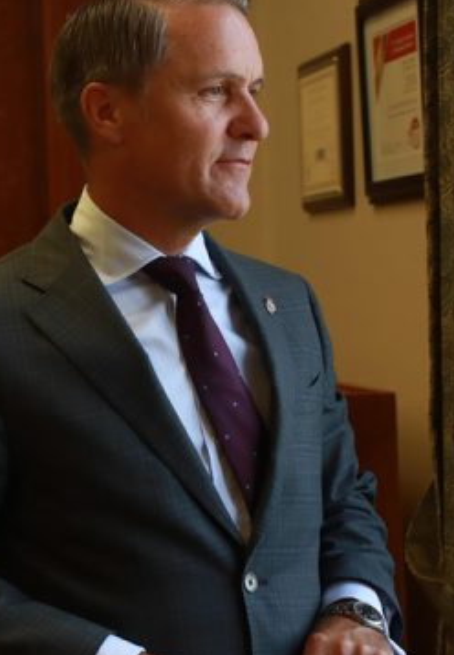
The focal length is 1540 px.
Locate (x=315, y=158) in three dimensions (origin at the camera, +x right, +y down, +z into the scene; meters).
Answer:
(0.16, -0.31, 2.82)

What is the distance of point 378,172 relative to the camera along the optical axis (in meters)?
2.50

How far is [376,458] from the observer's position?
2.23 meters

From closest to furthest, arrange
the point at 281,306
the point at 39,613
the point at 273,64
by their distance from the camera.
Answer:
1. the point at 39,613
2. the point at 281,306
3. the point at 273,64

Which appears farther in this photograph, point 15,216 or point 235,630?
point 15,216

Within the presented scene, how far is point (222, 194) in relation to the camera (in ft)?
5.22

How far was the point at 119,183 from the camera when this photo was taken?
64.3 inches

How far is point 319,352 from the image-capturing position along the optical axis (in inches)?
69.1

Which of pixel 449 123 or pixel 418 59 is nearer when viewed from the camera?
pixel 449 123

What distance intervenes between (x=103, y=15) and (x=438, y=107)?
530 millimetres

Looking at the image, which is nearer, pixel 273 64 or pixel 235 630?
pixel 235 630

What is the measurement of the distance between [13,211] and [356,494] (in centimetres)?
158

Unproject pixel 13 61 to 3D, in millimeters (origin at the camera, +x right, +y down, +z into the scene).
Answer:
(-436, -543, 3211)

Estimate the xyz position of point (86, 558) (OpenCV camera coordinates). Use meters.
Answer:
(-0.14, 0.23, 1.53)

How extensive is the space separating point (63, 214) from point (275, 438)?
350 millimetres

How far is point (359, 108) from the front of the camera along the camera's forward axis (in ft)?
8.57

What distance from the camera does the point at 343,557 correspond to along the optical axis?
1.69 metres

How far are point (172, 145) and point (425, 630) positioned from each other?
1028 millimetres

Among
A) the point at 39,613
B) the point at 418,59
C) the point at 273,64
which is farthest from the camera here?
the point at 273,64

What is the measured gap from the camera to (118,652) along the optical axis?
144 centimetres

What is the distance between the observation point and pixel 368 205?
2.60 meters

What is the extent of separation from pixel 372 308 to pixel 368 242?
11 centimetres

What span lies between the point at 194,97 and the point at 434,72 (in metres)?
0.51
